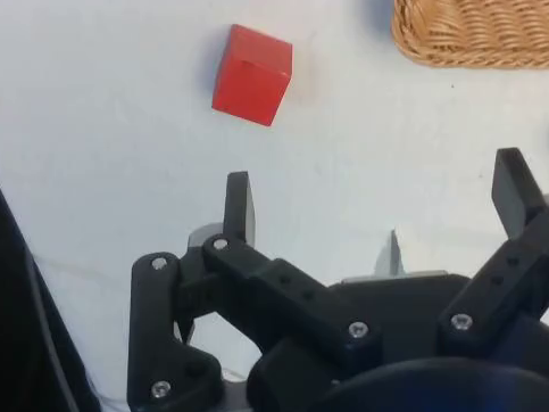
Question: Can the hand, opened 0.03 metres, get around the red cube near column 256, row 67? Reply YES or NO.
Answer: NO

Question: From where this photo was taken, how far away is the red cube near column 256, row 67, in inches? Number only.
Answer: 20.3

